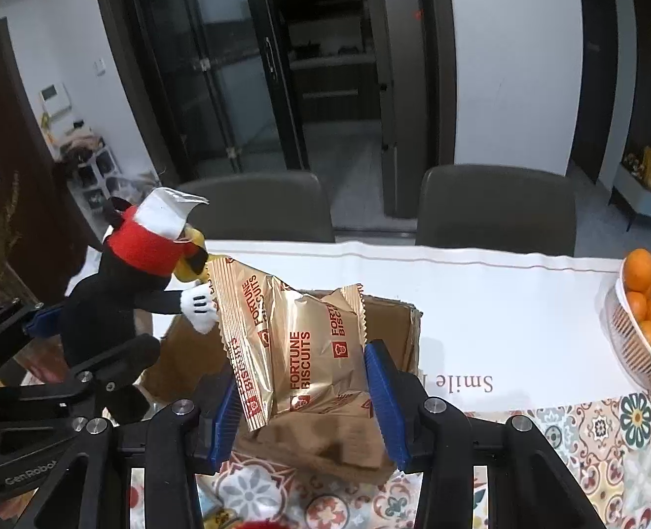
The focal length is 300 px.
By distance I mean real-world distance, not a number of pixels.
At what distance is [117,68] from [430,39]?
1515 millimetres

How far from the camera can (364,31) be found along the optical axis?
2542mm

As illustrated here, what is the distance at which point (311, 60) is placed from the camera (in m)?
2.589

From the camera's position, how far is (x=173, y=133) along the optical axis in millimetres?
1453

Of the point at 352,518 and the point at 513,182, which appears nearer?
the point at 352,518

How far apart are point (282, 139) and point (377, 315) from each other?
1.315 metres

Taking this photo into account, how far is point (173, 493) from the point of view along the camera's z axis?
0.043m

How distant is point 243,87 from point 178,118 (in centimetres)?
44.5

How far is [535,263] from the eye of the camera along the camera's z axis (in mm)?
461

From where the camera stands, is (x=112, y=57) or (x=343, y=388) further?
(x=112, y=57)

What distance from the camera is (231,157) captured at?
1511 millimetres

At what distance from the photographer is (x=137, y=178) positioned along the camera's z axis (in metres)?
1.467

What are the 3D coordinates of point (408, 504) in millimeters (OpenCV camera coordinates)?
(95, 258, 245)

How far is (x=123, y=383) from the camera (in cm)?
11.1

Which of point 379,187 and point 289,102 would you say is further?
point 379,187

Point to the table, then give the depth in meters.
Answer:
(475,305), 0.425 meters

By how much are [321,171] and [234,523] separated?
241.2 cm

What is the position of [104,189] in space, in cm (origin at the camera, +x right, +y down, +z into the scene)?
(-130.3, -45.5, 142.2)

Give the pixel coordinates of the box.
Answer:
[396, 320]
